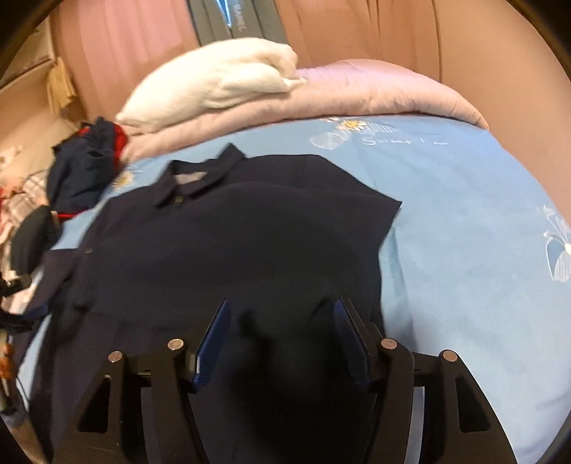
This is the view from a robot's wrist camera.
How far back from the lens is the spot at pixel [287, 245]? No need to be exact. Close to 19 cm.
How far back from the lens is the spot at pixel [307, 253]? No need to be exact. Close to 19 cm.
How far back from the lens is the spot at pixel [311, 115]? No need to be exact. Close to 45 cm.
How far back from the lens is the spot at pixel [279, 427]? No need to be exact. Close to 11 cm.
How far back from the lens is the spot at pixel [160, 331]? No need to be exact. Close to 17 cm.
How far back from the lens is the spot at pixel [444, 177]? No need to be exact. Close to 24 cm.
